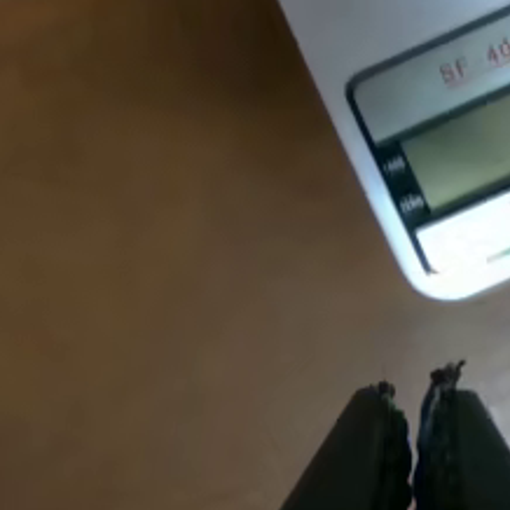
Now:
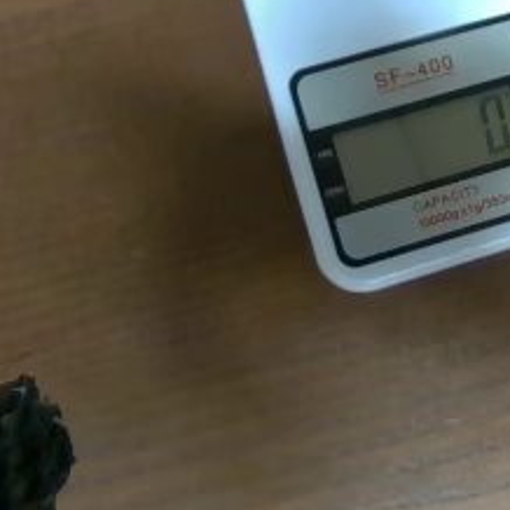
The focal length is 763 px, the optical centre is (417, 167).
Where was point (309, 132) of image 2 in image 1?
[375, 143]
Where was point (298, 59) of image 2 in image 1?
[351, 64]
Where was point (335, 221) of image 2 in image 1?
[415, 232]
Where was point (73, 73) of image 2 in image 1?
[107, 90]
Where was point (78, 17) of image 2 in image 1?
[97, 23]
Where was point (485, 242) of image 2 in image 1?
out of view
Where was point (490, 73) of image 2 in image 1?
out of view
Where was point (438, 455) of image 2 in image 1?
out of view
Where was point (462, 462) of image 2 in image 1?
out of view
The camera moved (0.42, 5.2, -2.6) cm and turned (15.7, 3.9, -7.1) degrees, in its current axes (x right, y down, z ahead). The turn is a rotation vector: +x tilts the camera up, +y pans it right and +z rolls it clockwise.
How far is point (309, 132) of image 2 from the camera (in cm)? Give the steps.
Match in image 1: (375, 143)
Lens distortion: small
Without the rotation = (375, 143) rotated by (-15.7, -3.9, 7.1) degrees = (311, 347)
Shift in y = 347 - 132 = 215 px
Pixels from centre = 347 - 167 = 180 px
Depth = (focal length × move down - pixels from centre × move ahead) / shift = (763 × 5.2 - 180 × (-2.6)) / 215 = (3967.6 - (-468)) / 215 = 4435.6 / 215 = 20.6 cm
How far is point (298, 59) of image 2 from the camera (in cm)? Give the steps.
Match in image 1: (351, 64)
Lens distortion: small
Without the rotation = (351, 64) rotated by (-15.7, -3.9, 7.1) degrees = (298, 263)
Shift in y = 263 - 59 = 204 px
Pixels from centre = 263 - 167 = 96 px
Depth = (focal length × move down - pixels from centre × move ahead) / shift = (763 × 5.2 - 96 × (-2.6)) / 204 = (3967.6 - (-249.6)) / 204 = 4217.2 / 204 = 20.7 cm
